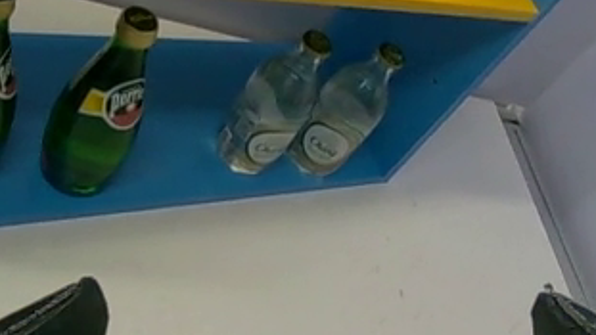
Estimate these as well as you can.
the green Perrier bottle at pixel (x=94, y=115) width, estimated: 56 mm
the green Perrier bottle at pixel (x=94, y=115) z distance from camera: 556 mm
